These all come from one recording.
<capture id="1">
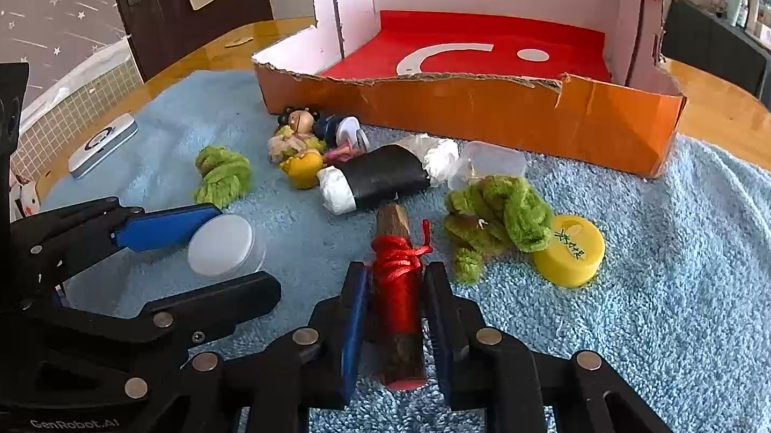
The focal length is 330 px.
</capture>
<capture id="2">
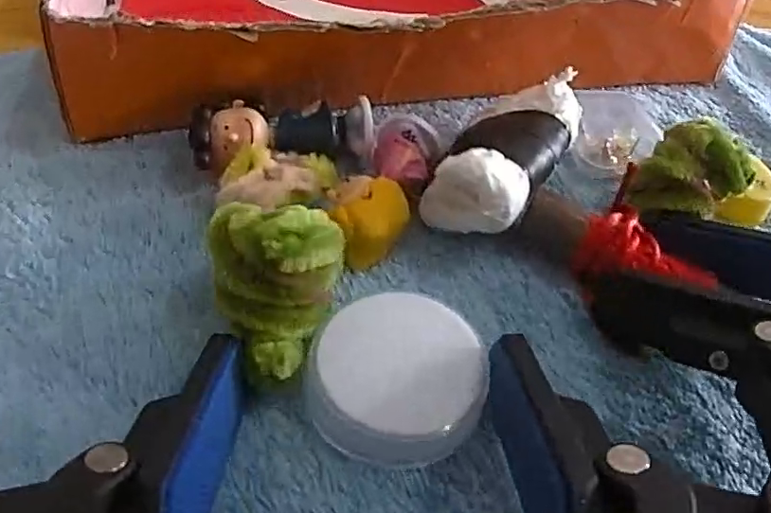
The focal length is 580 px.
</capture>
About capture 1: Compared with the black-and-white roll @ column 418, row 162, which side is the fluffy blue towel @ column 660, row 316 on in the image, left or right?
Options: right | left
right
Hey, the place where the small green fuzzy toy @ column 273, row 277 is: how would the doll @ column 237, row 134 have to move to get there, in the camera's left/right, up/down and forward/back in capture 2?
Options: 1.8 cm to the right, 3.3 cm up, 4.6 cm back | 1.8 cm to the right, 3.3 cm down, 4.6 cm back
1.8 cm to the right, 3.3 cm down, 4.6 cm back
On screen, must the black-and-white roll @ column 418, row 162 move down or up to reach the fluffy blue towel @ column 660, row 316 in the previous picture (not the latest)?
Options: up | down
down
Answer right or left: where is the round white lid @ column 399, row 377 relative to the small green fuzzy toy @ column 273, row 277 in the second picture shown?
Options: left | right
right
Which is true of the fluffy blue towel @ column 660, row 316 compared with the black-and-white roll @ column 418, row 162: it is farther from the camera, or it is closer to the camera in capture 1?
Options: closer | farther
closer
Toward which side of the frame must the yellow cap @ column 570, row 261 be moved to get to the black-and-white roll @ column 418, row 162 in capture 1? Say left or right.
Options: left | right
left
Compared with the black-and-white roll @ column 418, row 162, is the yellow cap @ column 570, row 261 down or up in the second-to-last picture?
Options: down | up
down
